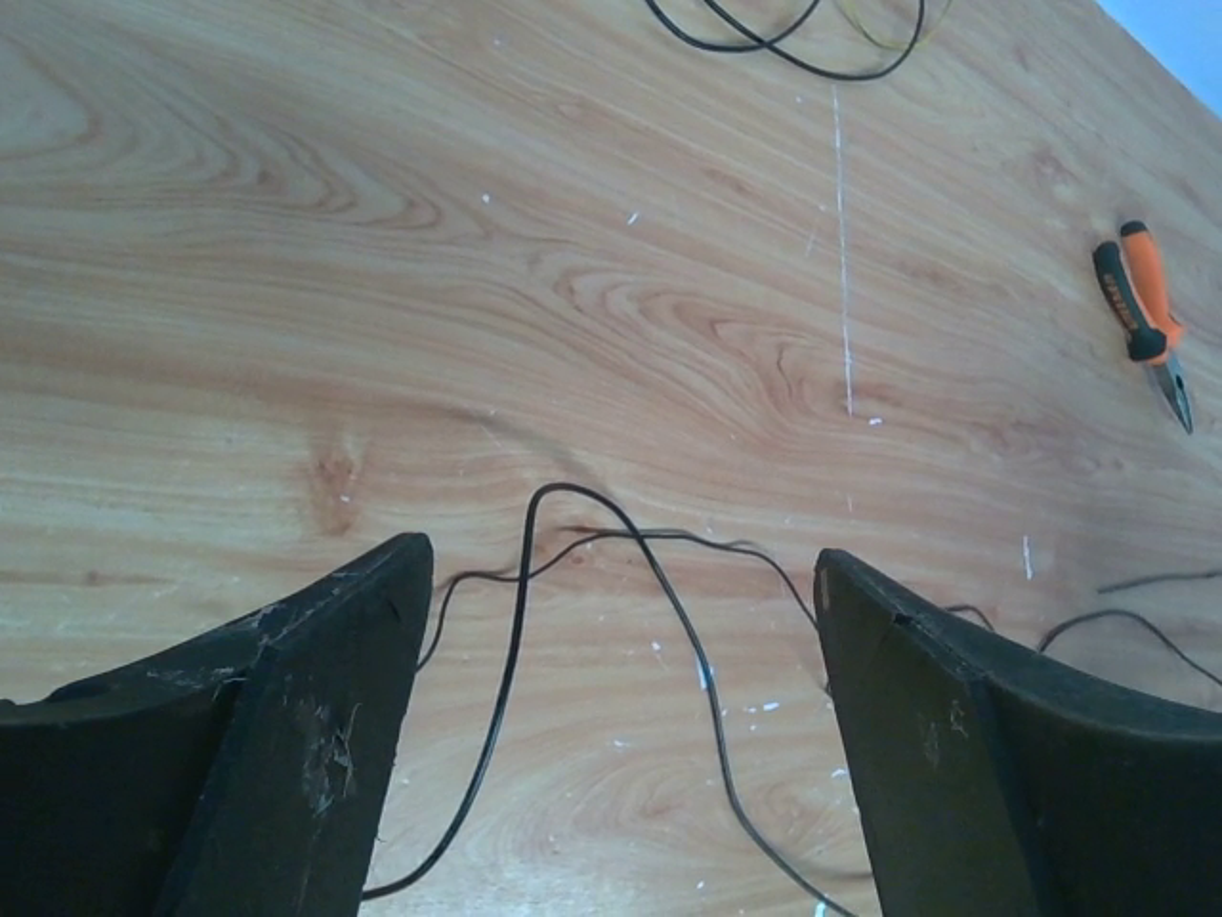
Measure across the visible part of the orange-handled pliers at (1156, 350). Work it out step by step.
Physical size: about 13.3 cm
Edge pixels: (1123, 250), (1180, 420)
Apparent size = sqrt((1180 - 1123)^2 + (420 - 250)^2) = 179 px
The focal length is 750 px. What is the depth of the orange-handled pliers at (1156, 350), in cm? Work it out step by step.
Depth = focal length * physical size / apparent size = 750 * 13.3 / 179 = 55.7 cm
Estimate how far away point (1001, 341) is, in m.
0.447
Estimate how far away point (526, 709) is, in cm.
27.0
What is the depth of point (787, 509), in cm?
34.5
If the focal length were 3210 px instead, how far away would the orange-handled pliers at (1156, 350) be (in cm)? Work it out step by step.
Depth = focal length * physical size / apparent size = 3210 * 13.3 / 179 = 238.5 cm
